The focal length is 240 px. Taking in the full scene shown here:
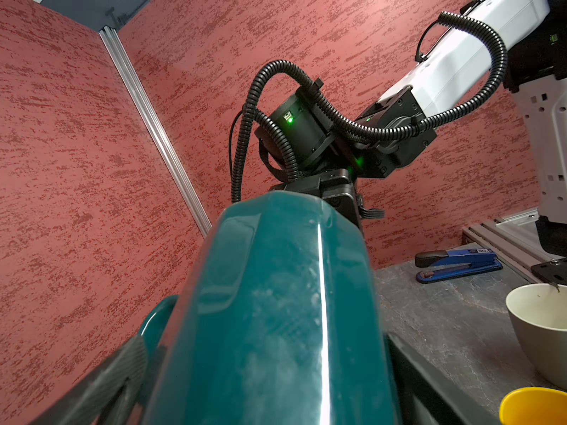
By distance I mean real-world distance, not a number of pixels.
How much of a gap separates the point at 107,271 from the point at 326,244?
21.36 inches

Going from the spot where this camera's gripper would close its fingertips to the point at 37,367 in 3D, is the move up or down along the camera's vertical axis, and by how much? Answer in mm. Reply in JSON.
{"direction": "down", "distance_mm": 165}

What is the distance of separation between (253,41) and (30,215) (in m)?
0.631

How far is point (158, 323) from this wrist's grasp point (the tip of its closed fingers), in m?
0.065

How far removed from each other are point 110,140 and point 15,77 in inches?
7.59

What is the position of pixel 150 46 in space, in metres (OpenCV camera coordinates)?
(-0.407, -0.475, 0.690)

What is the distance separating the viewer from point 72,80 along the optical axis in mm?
521

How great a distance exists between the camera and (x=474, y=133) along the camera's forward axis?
64.6cm

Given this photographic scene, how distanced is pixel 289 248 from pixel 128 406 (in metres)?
0.076

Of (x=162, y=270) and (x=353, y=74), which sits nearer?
(x=162, y=270)

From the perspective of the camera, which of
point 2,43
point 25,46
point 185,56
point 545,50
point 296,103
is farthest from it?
point 185,56

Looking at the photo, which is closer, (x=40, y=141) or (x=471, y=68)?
(x=471, y=68)

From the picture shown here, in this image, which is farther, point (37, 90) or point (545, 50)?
point (37, 90)

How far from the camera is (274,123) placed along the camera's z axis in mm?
223

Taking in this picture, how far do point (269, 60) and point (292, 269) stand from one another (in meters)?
0.715

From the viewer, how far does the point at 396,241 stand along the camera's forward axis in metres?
0.758

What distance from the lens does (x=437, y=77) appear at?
252 mm

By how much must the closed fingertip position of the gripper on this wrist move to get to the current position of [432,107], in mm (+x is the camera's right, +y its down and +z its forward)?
(155, -147, 155)

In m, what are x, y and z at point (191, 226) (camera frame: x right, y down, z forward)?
(-0.313, 0.045, 0.780)

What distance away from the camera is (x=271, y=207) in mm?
94

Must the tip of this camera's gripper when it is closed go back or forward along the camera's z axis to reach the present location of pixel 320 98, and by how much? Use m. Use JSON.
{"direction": "forward", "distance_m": 0.139}

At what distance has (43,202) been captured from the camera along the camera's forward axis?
38.9 cm

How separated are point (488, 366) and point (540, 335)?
0.363ft

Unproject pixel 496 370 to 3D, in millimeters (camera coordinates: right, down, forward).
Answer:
(312, 218, 384)

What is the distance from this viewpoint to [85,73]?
56.7 cm

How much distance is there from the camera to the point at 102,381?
0.067 meters

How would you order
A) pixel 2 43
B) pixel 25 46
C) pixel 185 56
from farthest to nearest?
1. pixel 185 56
2. pixel 25 46
3. pixel 2 43
